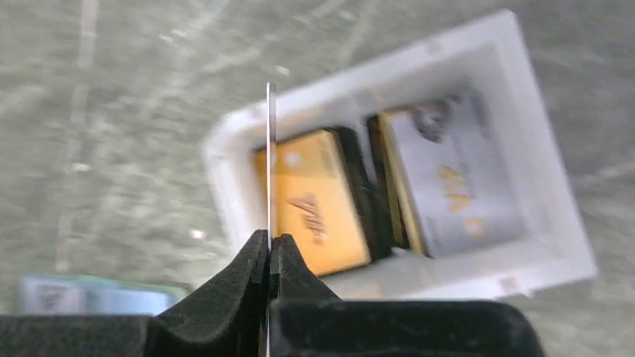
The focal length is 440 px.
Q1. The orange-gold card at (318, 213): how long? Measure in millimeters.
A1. 87 mm

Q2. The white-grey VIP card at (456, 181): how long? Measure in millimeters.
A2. 88 mm

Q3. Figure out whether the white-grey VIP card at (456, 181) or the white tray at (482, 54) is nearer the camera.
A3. the white tray

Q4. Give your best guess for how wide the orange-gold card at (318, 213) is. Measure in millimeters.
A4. 49 mm

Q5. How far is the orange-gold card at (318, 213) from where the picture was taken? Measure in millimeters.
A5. 272 mm

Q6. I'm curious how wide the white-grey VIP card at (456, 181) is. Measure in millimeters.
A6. 53 mm

